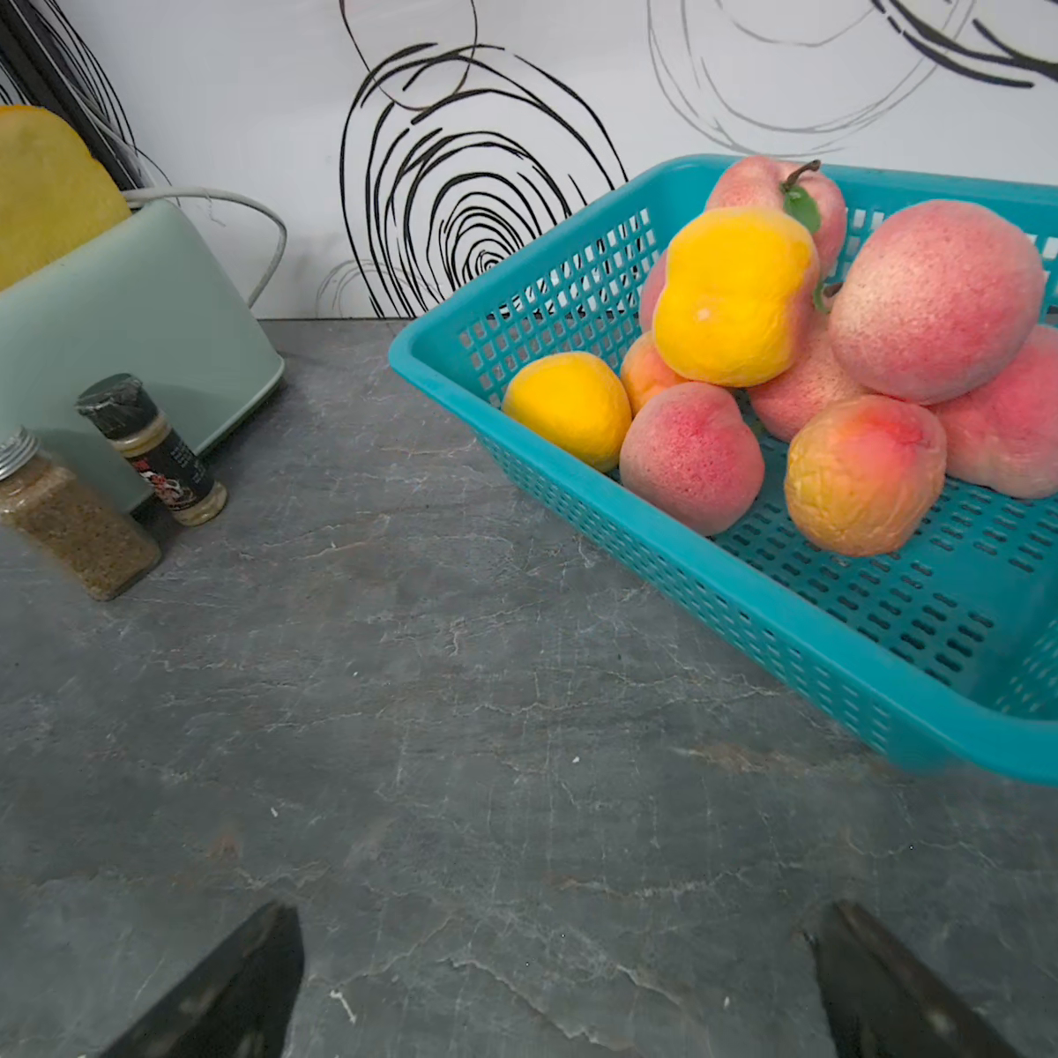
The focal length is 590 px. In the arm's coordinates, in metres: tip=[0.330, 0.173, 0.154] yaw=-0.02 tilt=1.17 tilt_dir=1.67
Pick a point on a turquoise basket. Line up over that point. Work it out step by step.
Turquoise basket: pixel (1010, 651)
Spot straight below the gripper: (680, 965)
Gap right in the picture ≈ 0.149 m
Gap up in the picture ≈ 0.099 m
Picture right, in the arm's axes = (cos(yaw), sin(yaw)) = (cos(-0.02), sin(-0.02)) = (1.000, -0.020)
Picture up, in the arm's axes = (-sin(yaw), cos(yaw)) = (0.020, 1.000)
Move = gap right · picture right + gap up · picture up = 0.149 · (1.000, -0.020) + 0.099 · (0.020, 1.000) = (0.151, 0.096) m
Goal = tip + move = (0.330, 0.173) + (0.151, 0.096) = (0.481, 0.269) m
Length of the move = √(0.151² + 0.096²) = 0.179 m
Lined up already (within 0.02 m)? 0.179 ≥ 0.02, so no
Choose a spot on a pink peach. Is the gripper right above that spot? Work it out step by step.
Pink peach: pixel (1033, 428)
Spot straight below the gripper: (680, 965)
Gap right in the picture ≈ 0.175 m
Gap up in the picture ≈ 0.171 m
Picture right, in the arm's axes = (cos(yaw), sin(yaw)) = (cos(-0.02), sin(-0.02)) = (1.000, -0.020)
Picture up, in the arm's axes = (-sin(yaw), cos(yaw)) = (0.020, 1.000)
Move = gap right · picture right + gap up · picture up = 0.175 · (1.000, -0.020) + 0.171 · (0.020, 1.000) = (0.178, 0.168) m
Goal = tip + move = (0.330, 0.173) + (0.178, 0.168) = (0.508, 0.341) m
Length of the move = √(0.178² + 0.168²) = 0.245 m
Lined up (within 0.02 m)? 0.245 ≥ 0.02, so no
